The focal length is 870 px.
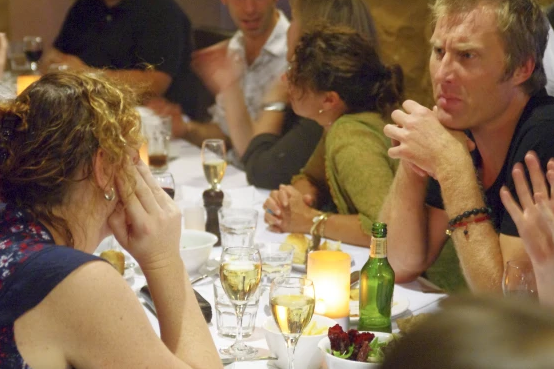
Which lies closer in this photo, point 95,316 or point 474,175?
point 95,316

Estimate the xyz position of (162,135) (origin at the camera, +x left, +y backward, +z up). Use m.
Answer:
(0.43, -3.26, 0.18)

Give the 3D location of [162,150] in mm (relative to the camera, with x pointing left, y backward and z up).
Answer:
(427, -3217, 127)

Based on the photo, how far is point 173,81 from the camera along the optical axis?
4.86 metres

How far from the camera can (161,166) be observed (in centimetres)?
321

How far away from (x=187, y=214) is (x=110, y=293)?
1213 mm

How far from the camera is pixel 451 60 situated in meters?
2.15

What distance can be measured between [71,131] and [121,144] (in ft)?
0.27

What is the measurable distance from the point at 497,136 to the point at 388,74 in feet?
2.11

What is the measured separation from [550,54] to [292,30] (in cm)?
94

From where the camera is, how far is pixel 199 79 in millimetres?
5051

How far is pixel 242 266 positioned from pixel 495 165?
2.77 ft

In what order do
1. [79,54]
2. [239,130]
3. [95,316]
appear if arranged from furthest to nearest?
[79,54] > [239,130] > [95,316]

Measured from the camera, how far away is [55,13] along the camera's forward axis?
6628 millimetres

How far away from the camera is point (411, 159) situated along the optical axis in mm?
2198

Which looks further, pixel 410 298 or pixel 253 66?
pixel 253 66

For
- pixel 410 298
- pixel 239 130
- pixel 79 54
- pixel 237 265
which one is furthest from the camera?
pixel 79 54

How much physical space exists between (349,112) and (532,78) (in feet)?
2.42

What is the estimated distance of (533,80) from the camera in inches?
84.0

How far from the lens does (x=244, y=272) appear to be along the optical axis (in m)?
1.70

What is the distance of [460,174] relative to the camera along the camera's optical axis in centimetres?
211

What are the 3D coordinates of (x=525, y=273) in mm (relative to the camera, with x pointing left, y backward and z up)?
(-456, -1606, -163)
